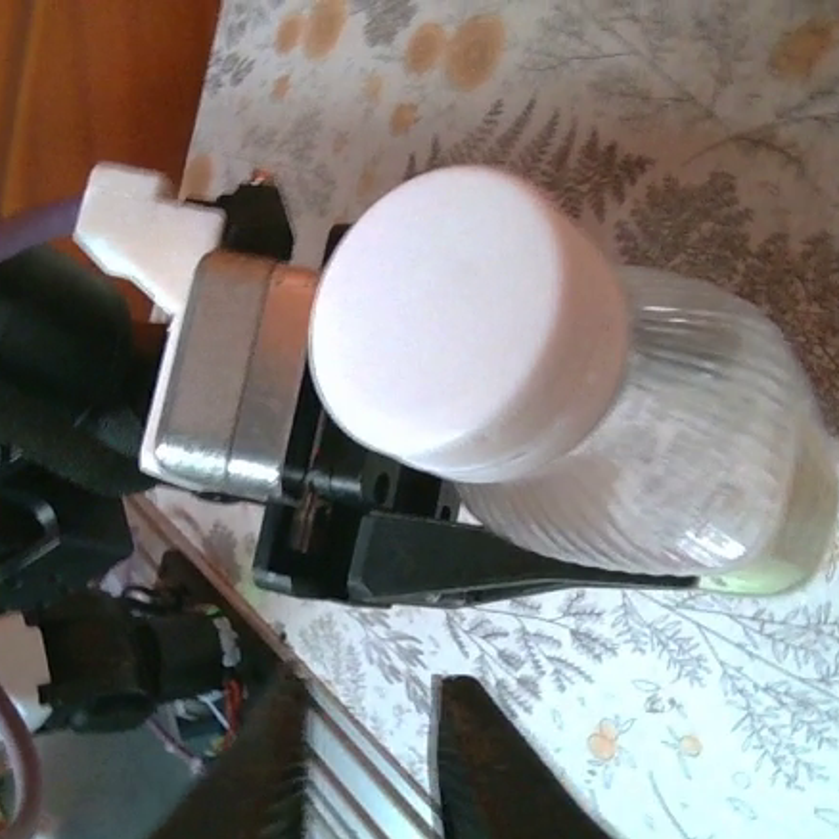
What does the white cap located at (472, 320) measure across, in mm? 42 mm, roughly.
